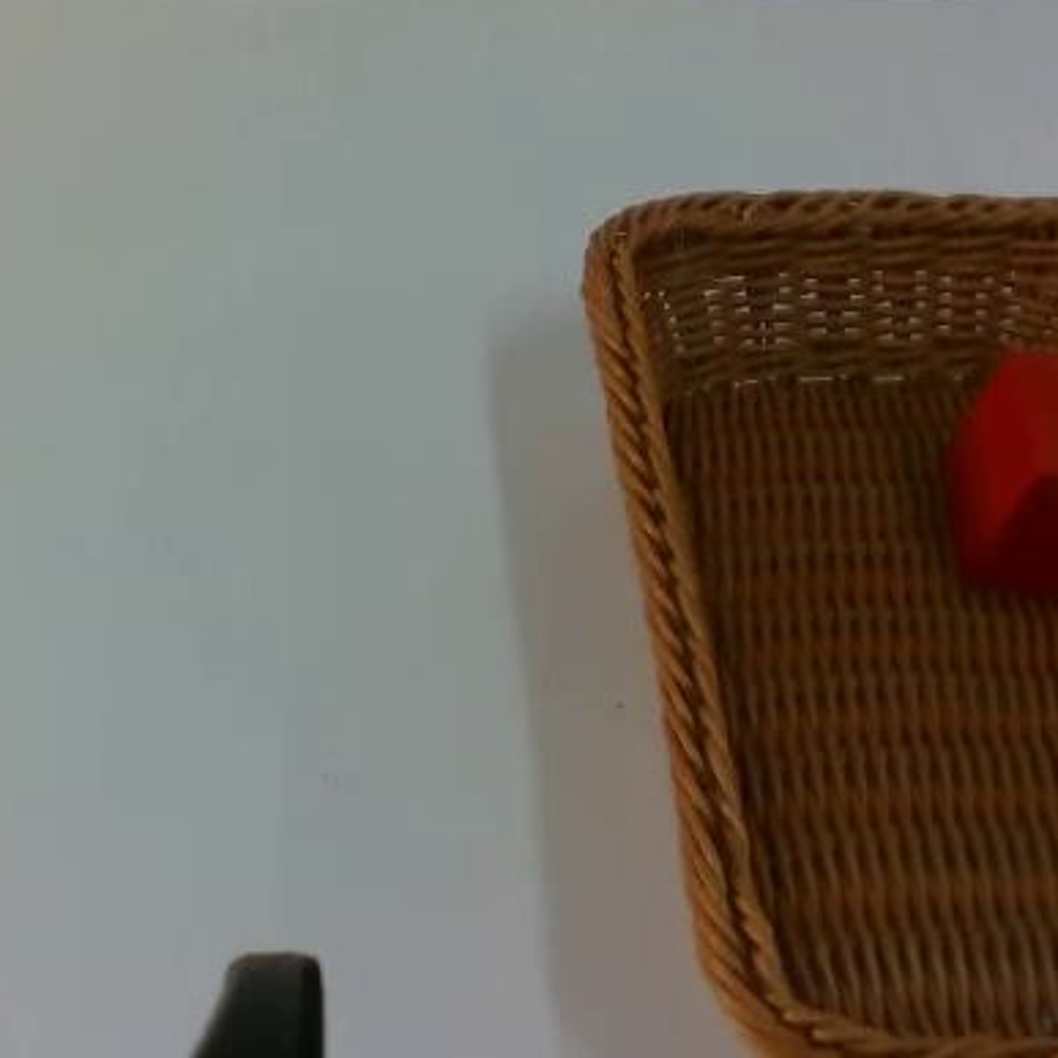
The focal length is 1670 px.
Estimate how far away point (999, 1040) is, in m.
0.35
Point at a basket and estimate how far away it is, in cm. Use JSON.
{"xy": [911, 753], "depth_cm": 45.4}
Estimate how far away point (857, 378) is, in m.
0.55
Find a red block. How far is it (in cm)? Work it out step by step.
Pixel: (1051, 455)
Edges: (1049, 356), (1049, 594)
Apparent span = 594 - 356 = 238 px
Real span ≈ 6.7 cm
Depth = focal length × real span / apparent span = 1670 × 6.7 / 238 = 47.0 cm
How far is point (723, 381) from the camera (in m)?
0.55
